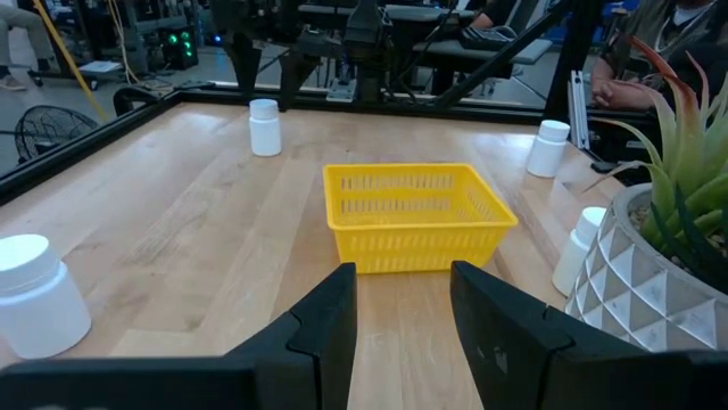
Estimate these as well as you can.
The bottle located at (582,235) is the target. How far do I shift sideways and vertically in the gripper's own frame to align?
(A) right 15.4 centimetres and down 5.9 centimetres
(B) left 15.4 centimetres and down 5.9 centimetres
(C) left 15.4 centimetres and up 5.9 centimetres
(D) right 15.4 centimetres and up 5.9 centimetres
(A) right 15.4 centimetres and down 5.9 centimetres

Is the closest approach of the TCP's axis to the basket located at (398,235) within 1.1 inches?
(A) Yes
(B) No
(B) No

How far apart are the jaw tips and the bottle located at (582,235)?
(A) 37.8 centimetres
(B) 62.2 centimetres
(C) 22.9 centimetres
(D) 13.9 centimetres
(C) 22.9 centimetres

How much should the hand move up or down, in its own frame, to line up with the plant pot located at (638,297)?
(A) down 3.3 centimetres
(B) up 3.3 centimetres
(A) down 3.3 centimetres

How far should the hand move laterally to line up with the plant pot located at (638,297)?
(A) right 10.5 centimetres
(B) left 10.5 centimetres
(A) right 10.5 centimetres

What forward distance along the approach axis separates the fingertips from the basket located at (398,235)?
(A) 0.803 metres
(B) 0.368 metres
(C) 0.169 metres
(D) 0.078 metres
(C) 0.169 metres

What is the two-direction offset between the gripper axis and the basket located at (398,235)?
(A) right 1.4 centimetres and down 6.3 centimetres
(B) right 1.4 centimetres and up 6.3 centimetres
(A) right 1.4 centimetres and down 6.3 centimetres

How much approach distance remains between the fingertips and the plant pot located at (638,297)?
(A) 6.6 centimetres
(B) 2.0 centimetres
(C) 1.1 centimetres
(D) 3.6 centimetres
(D) 3.6 centimetres

